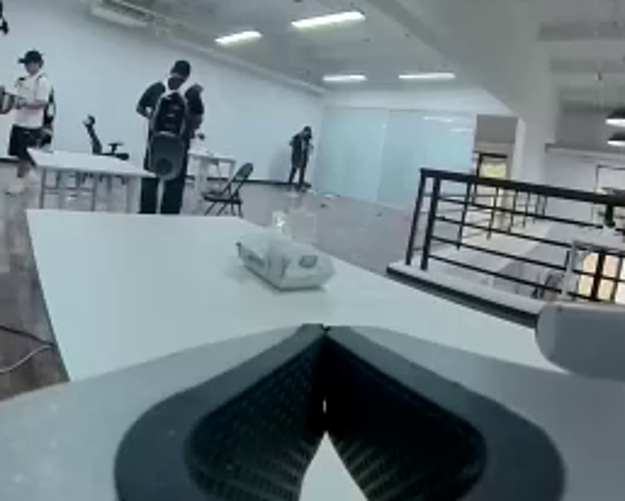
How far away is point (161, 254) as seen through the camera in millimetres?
619

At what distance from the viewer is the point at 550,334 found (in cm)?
13.1

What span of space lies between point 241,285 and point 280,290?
5.9cm

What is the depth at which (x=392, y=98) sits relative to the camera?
5.046 metres

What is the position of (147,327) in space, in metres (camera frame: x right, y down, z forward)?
(-0.174, 0.087, 0.383)

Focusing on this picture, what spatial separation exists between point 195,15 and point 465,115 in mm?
4448

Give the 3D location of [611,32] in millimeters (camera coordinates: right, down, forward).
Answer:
(4032, -2628, 3454)

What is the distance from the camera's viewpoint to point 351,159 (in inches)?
214.38

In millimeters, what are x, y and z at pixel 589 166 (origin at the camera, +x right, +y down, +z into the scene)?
(4547, -1145, 5068)

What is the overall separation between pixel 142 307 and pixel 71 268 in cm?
14.4

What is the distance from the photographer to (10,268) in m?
1.880

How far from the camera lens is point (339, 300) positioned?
568 mm

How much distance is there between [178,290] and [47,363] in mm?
1225

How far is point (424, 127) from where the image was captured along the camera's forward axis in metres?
5.046

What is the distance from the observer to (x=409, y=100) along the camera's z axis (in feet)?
16.393

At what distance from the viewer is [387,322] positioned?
0.515 metres
